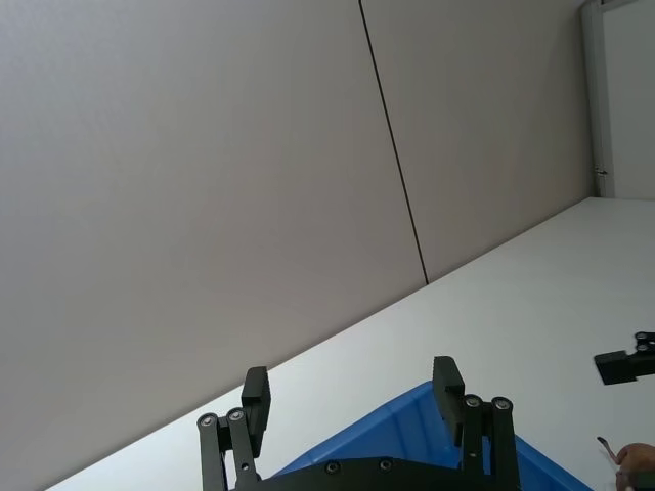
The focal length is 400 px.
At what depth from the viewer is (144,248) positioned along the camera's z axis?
471mm

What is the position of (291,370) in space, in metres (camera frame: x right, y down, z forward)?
(-0.051, 0.176, 0.540)

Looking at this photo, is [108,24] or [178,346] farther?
[178,346]

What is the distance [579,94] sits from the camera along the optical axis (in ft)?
2.456

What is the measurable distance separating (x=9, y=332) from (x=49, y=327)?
0.035 metres

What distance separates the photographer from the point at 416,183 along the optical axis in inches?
24.58

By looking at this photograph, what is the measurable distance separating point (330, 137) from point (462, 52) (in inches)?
10.36

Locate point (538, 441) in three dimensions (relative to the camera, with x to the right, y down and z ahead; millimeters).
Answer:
(180, 174, 343)

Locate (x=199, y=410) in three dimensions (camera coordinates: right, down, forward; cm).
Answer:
(-16.6, 21.8, 51.1)

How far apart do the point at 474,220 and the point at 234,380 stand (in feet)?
1.509

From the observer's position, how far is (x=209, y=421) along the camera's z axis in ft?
0.526

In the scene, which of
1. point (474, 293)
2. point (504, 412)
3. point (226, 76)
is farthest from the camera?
point (474, 293)

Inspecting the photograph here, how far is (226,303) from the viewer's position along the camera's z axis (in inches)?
20.60

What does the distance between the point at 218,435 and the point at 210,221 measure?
1.221ft

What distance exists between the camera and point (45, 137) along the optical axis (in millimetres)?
414

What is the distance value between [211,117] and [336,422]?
37.7 cm

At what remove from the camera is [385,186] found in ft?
1.972

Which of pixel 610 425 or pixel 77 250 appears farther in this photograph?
pixel 77 250

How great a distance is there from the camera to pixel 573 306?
0.501 m

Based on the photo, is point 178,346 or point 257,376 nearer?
point 257,376

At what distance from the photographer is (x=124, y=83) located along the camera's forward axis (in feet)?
1.431

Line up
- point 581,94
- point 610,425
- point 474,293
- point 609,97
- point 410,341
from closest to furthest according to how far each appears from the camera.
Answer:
point 610,425 < point 410,341 < point 474,293 < point 609,97 < point 581,94

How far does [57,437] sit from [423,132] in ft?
2.027
